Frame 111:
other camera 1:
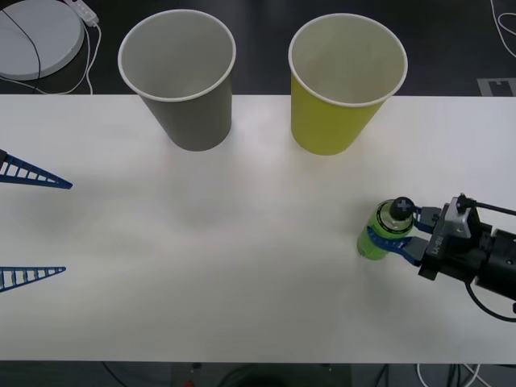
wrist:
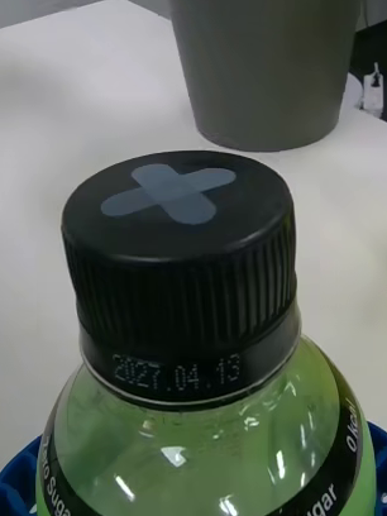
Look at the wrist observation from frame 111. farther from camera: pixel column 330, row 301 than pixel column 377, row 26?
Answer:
no
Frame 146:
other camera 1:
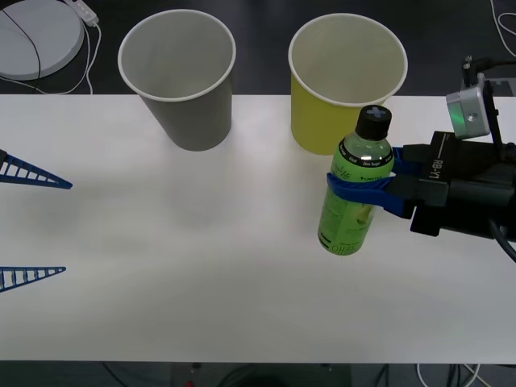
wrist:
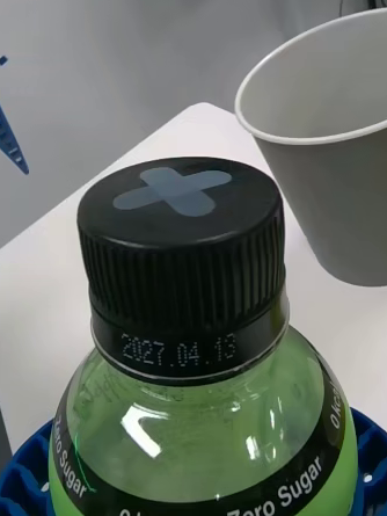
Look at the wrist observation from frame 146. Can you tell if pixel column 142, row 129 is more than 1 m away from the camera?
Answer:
yes
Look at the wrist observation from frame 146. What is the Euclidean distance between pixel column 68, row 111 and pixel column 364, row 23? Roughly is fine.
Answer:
1.44 m
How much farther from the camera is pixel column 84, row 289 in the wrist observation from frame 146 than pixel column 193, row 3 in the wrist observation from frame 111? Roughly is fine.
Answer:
0.32 m
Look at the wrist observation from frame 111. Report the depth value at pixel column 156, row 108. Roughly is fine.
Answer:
0.59 m
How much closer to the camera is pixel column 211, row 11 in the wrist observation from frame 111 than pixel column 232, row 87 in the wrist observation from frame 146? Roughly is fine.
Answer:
1.66 m
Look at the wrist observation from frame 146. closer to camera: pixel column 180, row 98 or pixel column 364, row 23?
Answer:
pixel column 364, row 23
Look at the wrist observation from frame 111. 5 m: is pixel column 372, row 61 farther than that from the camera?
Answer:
no
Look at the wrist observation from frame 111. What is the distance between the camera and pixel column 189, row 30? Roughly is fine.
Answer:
0.43 m
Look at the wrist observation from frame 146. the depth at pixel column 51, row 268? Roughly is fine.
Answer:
0.80 m
